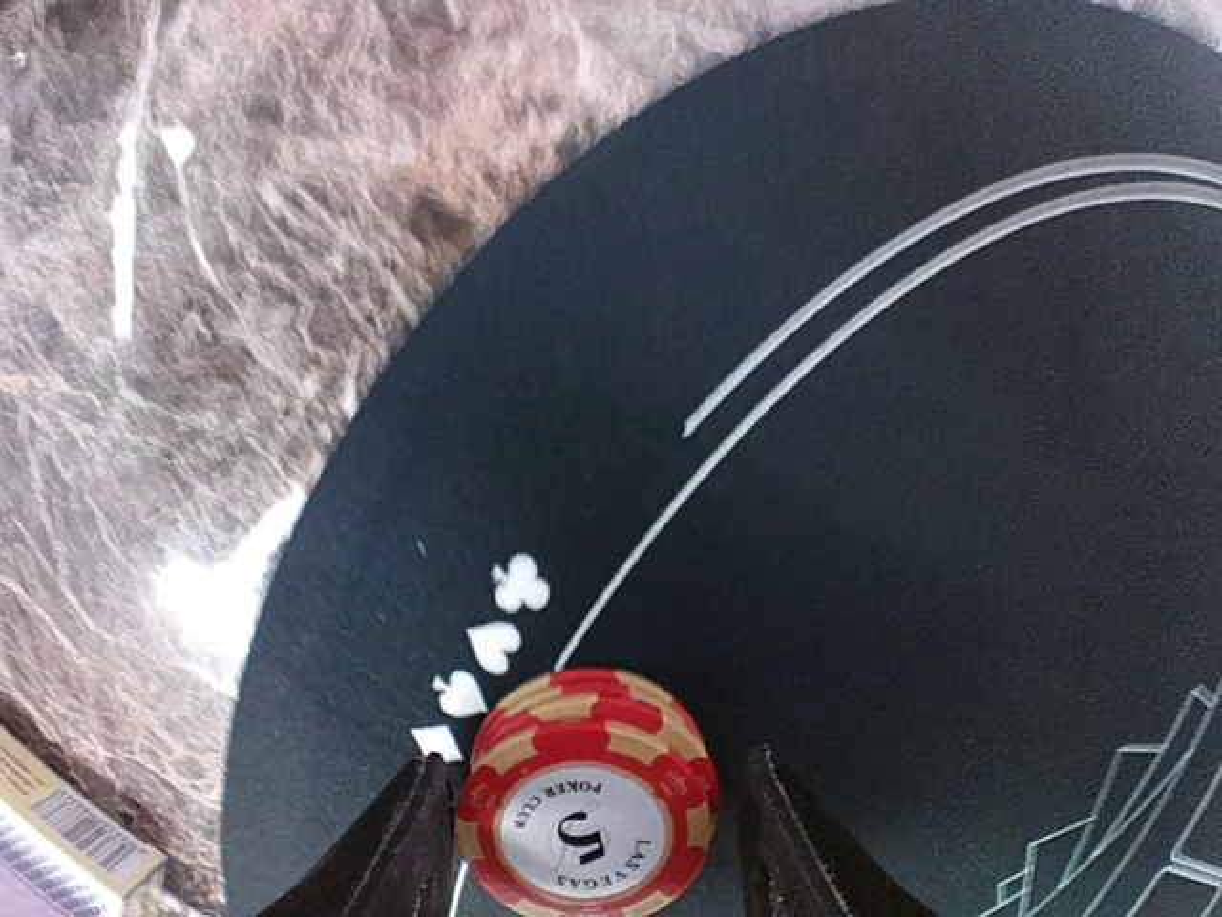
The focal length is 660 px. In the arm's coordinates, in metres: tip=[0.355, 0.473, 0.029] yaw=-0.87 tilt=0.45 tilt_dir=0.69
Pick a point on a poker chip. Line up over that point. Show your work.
Poker chip: at (592, 793)
Where the gripper would land: (596, 791)
Error right in the picture ≈ 0.000 m
Error up in the picture ≈ 0.003 m
Picture right, in the arm's axes = (cos(yaw), sin(yaw)) = (cos(-0.87), sin(-0.87)) = (0.645, -0.764)
Picture up, in the arm's axes = (-sin(yaw), cos(yaw)) = (0.764, 0.645)
Move = error right × picture right + error up × picture up = 0.000 × (0.645, -0.764) + 0.003 × (0.764, 0.645) = (0.002, 0.002) m
Goal = tip + move = (0.355, 0.473) + (0.002, 0.002) = (0.357, 0.475) m
Distance to move = √(0.002² + 0.002²) = 0.003 m
Lined up to begin with (within 0.02 m)? 0.003 < 0.02, so yes
